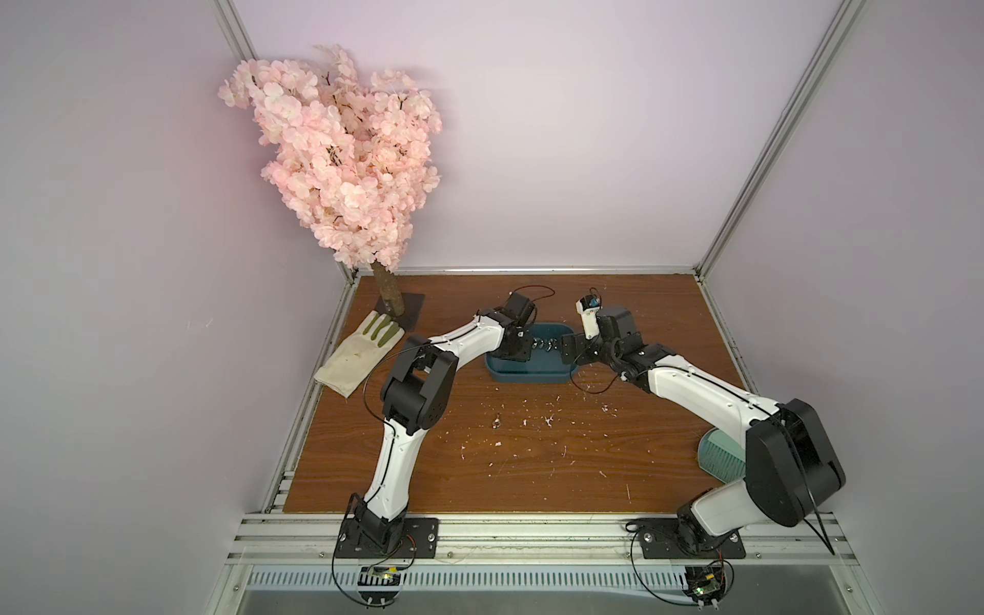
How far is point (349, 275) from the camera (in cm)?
125.4
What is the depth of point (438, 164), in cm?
108.0
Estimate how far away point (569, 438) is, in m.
0.879
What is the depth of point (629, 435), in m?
0.887
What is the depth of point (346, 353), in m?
1.034
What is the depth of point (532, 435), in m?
0.886
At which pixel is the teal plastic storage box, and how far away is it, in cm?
(545, 337), 104.5 cm
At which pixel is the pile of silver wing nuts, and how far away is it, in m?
(546, 344), 1.043 m
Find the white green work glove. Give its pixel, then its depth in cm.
(366, 347), 104.7 cm
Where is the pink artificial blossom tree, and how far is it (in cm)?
(350, 161), 68.4 cm
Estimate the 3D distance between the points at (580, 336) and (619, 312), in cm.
13.3
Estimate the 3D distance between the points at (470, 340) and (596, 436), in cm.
44.3
